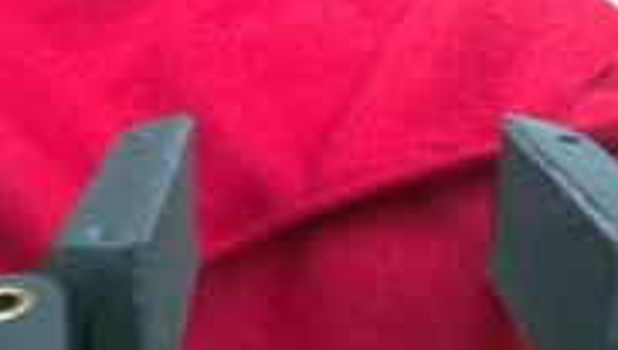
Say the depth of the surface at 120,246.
7.4 centimeters.
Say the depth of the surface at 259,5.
20.7 centimeters.
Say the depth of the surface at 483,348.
14.1 centimeters.
